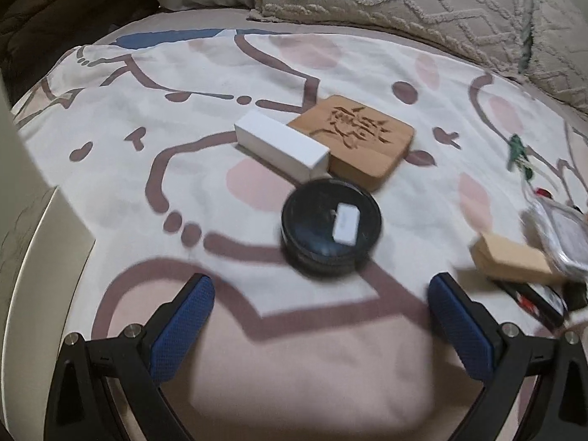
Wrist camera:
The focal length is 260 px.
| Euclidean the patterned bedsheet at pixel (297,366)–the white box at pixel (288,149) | 11.1 centimeters |
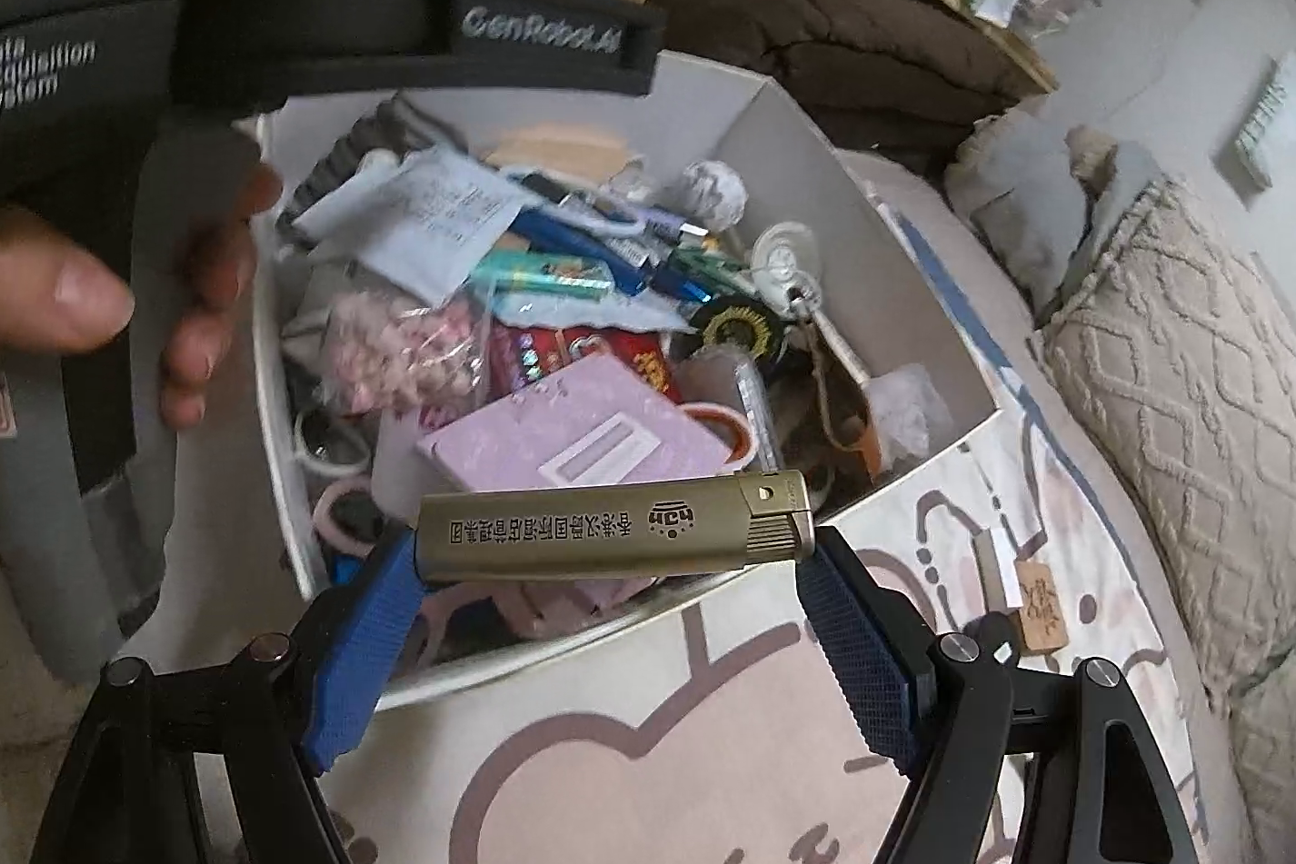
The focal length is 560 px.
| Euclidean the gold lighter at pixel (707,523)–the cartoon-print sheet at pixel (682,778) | 16.3 centimeters |
